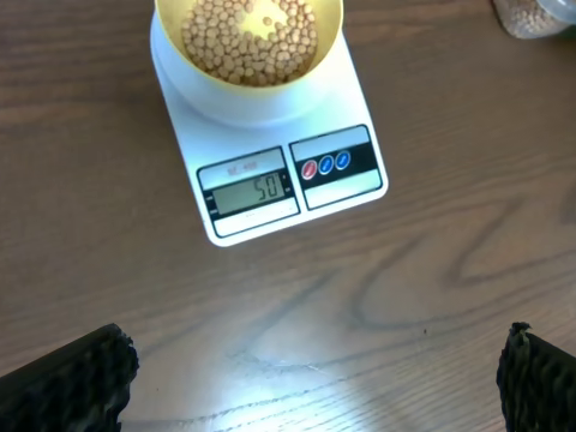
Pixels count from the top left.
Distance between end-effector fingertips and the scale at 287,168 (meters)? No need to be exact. approx 0.22 meters
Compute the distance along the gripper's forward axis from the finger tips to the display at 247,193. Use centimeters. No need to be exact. 21 centimeters ahead.
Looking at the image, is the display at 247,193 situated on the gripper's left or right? It's left for the display at 247,193.
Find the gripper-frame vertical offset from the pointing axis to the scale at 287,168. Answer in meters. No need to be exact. The gripper's vertical error to the scale at 287,168, expressed in its own frame, is 0.03 meters down.
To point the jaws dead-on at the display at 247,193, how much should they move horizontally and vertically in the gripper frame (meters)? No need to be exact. It's 0.06 meters left and 0.04 meters down in the gripper's frame.
